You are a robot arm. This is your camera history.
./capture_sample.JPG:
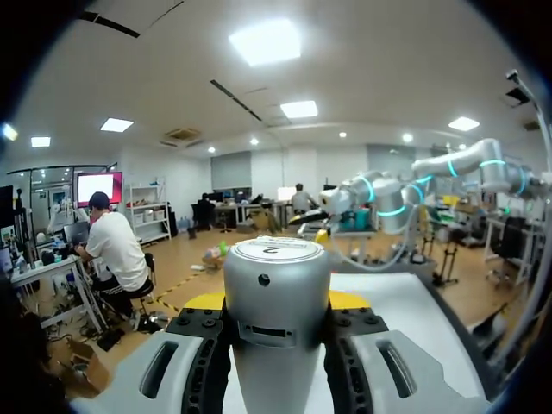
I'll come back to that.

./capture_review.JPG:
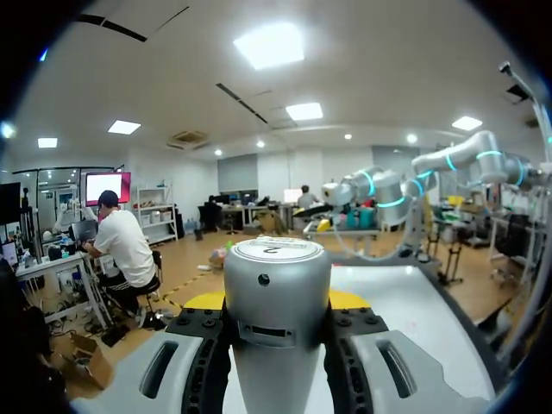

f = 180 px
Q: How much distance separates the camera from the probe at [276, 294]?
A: Close to 0.07 meters.
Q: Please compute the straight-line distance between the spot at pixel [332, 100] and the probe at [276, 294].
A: That's roughly 3.24 meters.
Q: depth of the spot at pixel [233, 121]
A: 3.28 meters.
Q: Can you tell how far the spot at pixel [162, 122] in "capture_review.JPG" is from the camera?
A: 2.62 meters, roughly.
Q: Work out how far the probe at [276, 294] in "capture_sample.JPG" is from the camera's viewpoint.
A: The camera is 0.07 meters from the probe at [276, 294] in "capture_sample.JPG".
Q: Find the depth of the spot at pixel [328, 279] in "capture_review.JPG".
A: About 0.08 meters.
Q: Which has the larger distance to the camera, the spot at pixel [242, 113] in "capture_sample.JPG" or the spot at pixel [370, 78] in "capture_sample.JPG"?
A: The spot at pixel [242, 113] in "capture_sample.JPG" is the farther one.
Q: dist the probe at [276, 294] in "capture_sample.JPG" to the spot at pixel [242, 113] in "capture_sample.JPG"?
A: Around 3.56 meters.
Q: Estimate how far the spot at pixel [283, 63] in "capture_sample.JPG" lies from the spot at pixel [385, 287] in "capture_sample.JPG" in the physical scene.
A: About 2.32 meters.
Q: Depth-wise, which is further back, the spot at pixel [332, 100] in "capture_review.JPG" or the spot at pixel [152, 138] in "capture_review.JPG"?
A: Looks like the spot at pixel [152, 138] in "capture_review.JPG".
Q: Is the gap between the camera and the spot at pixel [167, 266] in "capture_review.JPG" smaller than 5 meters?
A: Yes
